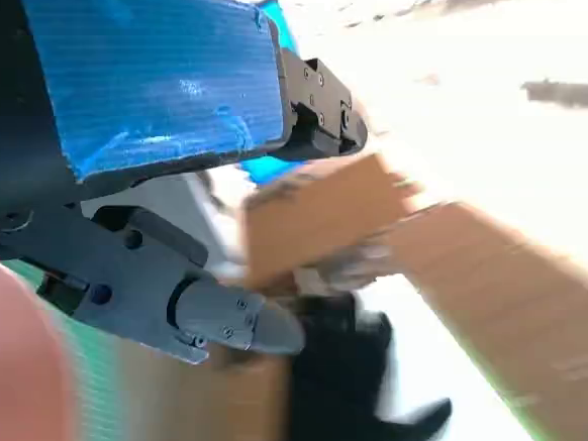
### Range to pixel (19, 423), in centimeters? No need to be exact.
28 centimeters

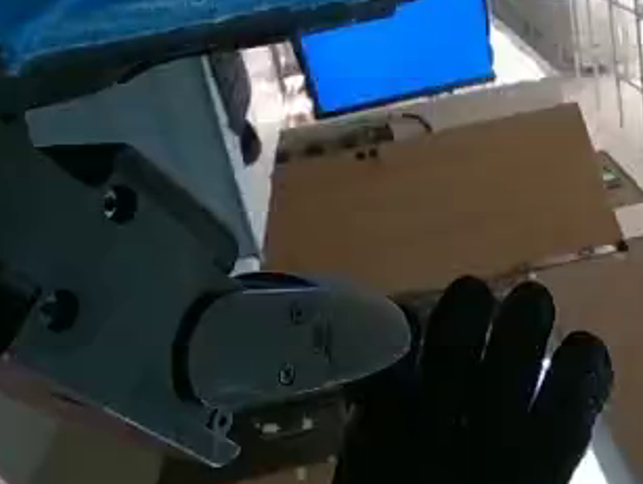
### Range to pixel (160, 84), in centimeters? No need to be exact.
112 centimeters

